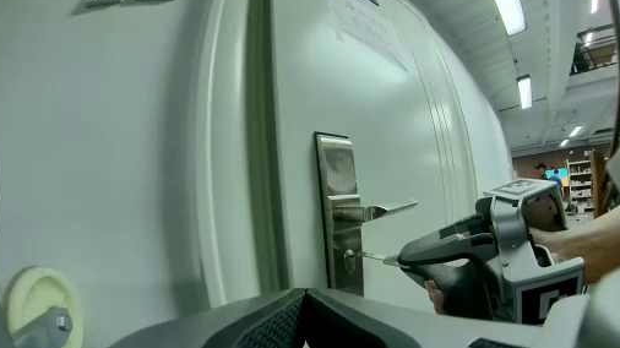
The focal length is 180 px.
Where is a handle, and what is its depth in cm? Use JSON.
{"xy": [354, 213], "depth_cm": 24.7}
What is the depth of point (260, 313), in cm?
7.6
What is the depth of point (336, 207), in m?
0.27
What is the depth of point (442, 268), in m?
0.17
